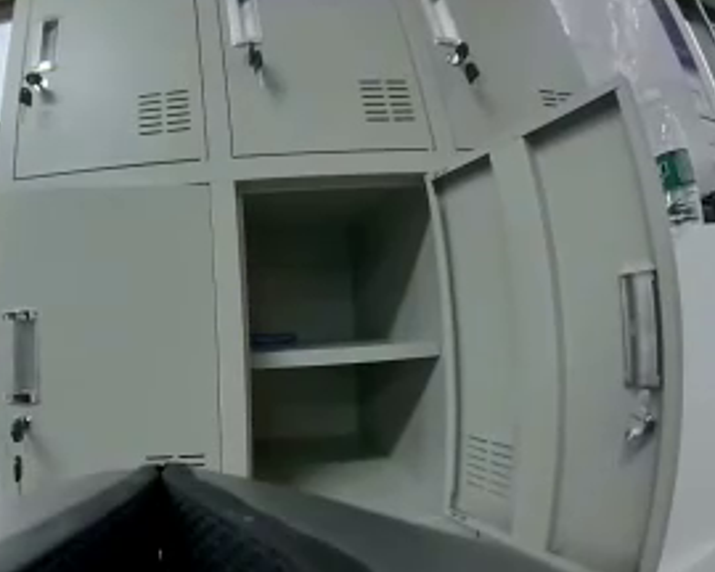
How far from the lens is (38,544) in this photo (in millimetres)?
47

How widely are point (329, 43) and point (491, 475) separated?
0.562 m

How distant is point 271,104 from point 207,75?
0.093 metres

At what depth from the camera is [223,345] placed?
0.427 m

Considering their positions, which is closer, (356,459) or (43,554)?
(43,554)

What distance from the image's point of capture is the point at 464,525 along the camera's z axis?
0.480 metres

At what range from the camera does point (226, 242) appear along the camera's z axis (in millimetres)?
440

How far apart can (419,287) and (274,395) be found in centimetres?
41.0

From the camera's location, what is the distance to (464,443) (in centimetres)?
50.2

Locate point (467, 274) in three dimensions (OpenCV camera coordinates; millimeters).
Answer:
(129, -13, 506)

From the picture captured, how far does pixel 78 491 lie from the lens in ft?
0.244

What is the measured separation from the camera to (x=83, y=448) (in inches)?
13.46

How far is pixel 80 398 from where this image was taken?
0.347 m

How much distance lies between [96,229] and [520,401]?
48.7cm

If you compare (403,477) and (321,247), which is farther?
(321,247)

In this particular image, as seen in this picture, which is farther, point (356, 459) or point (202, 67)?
point (356, 459)

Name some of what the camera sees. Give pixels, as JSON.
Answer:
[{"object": "door", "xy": [599, 332]}]

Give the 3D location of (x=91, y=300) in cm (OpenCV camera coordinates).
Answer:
(-27.8, 1.9, 36.2)
